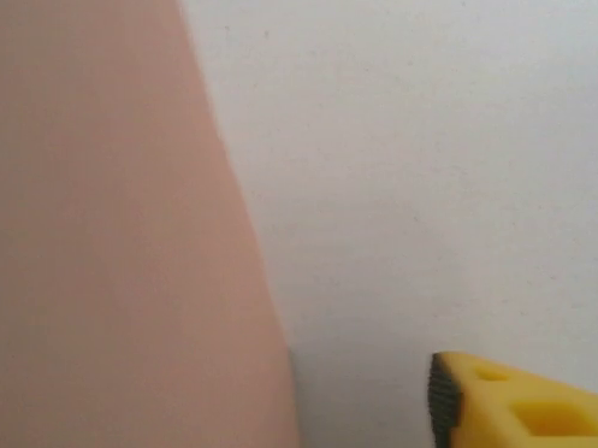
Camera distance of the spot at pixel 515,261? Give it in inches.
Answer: 4.3 in
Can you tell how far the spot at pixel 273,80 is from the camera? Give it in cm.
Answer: 12.3 cm
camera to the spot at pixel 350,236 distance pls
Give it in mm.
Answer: 113 mm
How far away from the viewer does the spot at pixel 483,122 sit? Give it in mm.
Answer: 117 mm
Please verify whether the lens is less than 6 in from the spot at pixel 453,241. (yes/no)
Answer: yes
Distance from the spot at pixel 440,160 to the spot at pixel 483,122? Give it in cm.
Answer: 1.5 cm
